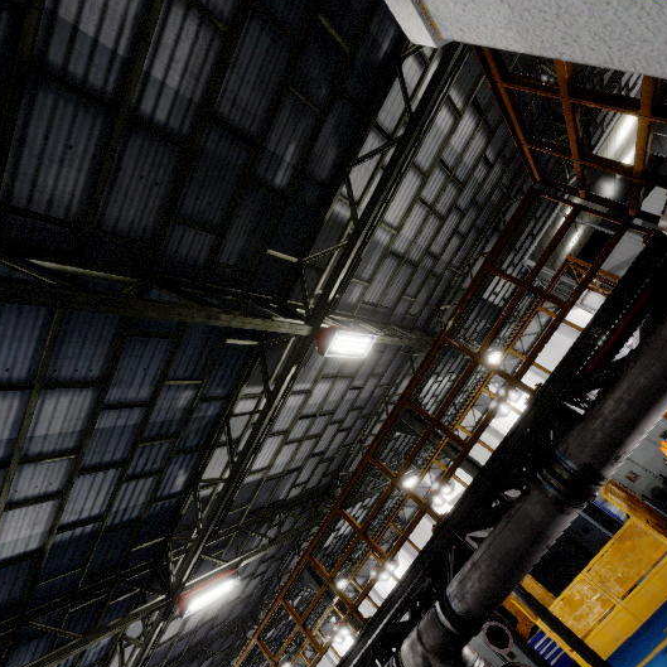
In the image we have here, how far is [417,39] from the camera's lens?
213 cm

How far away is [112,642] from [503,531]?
12263 millimetres

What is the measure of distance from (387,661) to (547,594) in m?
9.92

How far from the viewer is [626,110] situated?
2.58 metres

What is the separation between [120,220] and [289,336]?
364cm

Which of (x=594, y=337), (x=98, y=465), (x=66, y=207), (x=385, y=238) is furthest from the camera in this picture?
(x=385, y=238)

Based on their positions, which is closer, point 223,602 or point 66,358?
point 66,358

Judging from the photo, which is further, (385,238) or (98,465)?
(385,238)

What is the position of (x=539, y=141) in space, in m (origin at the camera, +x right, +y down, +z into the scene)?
(1.88, -1.74, 3.77)

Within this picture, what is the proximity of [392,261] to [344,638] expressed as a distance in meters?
34.5

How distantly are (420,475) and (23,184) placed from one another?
881 cm

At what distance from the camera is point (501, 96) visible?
3.23 meters

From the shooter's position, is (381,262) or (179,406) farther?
(381,262)

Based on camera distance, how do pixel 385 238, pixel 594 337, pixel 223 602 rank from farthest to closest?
1. pixel 223 602
2. pixel 385 238
3. pixel 594 337

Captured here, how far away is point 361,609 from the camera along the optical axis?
31661 mm

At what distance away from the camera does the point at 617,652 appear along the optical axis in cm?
961

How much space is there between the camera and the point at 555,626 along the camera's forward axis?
748 centimetres

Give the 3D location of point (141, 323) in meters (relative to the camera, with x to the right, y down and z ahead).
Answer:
(-3.02, -0.14, 6.33)

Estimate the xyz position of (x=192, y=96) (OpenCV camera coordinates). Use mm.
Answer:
(-1779, -2968, 5177)

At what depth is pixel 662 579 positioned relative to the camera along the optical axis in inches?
371

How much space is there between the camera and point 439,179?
1017 centimetres

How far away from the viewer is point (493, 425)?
26934 millimetres

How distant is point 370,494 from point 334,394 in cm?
737
